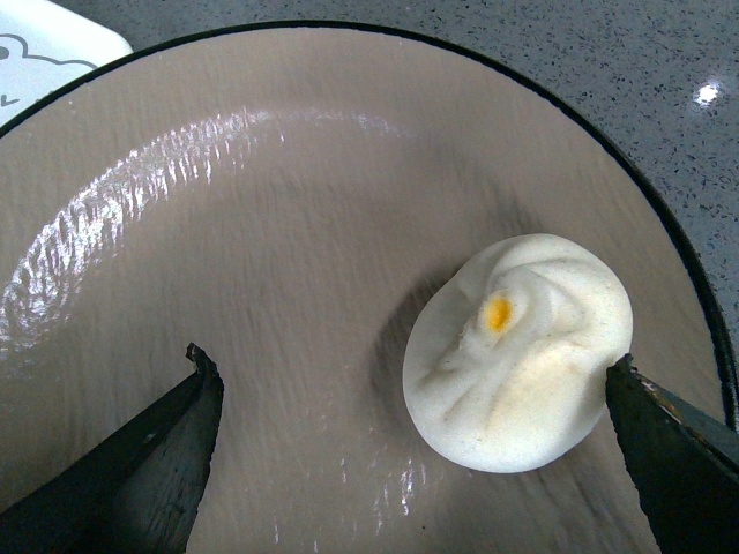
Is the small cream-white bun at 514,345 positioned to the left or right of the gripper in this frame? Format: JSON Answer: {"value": "right"}
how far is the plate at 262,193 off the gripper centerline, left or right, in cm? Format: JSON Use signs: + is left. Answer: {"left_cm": 4.5}
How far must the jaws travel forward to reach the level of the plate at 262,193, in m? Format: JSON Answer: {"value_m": 0.073}
